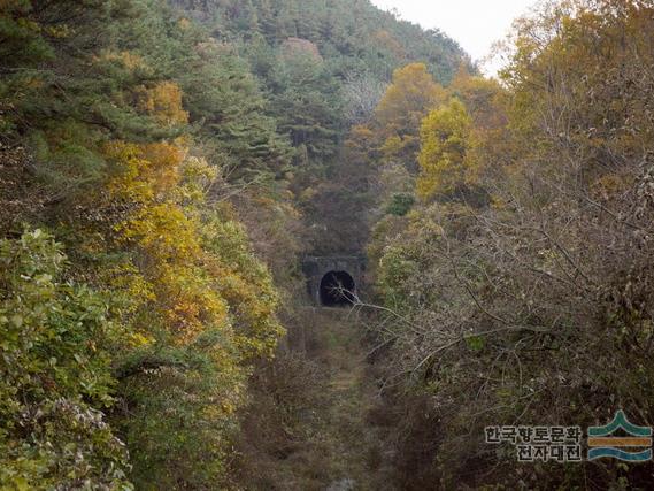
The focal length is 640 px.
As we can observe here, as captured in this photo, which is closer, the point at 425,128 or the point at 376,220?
the point at 425,128

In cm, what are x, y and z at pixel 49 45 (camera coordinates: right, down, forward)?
(-447, -323, 1027)

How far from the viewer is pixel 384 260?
874 inches

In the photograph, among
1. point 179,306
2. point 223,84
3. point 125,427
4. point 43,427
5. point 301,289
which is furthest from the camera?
point 301,289

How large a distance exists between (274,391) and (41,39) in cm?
1347

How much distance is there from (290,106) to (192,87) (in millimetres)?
21135

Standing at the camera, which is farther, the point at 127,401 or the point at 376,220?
the point at 376,220

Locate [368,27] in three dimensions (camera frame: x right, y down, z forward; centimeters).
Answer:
(474, -2509, 7387)

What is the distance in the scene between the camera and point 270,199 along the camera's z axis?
1169 inches

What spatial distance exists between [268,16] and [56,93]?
62.3 m

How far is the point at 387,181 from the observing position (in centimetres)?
3424

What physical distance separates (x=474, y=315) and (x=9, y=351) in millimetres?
5479

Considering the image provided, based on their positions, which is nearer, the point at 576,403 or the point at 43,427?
the point at 43,427

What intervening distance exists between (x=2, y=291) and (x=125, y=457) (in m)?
2.44

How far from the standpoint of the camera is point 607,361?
6921mm

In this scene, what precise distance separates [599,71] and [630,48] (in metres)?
0.83

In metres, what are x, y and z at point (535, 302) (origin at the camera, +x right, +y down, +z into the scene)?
(2.43, 0.67, 7.56)

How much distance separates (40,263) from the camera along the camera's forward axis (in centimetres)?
594

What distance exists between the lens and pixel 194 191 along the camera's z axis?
54.4 ft

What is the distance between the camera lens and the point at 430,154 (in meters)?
28.6

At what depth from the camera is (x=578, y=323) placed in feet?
23.8

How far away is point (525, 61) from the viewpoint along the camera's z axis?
21.0 meters

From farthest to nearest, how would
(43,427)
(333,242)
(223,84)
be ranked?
(333,242)
(223,84)
(43,427)
